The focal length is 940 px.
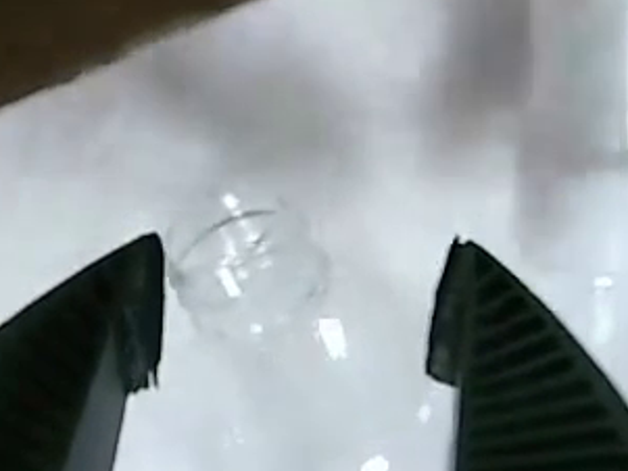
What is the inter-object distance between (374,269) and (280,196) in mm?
22

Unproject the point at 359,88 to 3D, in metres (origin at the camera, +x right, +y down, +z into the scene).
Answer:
(0.007, -0.022, 0.142)

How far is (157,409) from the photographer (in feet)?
0.565

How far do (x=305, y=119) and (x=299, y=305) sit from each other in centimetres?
3.5

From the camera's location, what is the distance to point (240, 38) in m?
0.137

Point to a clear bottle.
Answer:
(272, 324)

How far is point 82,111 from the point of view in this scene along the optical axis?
142 mm

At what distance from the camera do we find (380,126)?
0.479 ft

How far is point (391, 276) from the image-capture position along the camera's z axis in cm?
16.2

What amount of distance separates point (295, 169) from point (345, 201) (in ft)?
0.033

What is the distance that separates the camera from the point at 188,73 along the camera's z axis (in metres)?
0.139

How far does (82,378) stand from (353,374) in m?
0.071

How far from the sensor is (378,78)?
142mm

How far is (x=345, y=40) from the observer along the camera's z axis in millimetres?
138

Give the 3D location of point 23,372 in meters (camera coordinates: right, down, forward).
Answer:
(-0.033, 0.016, 0.107)
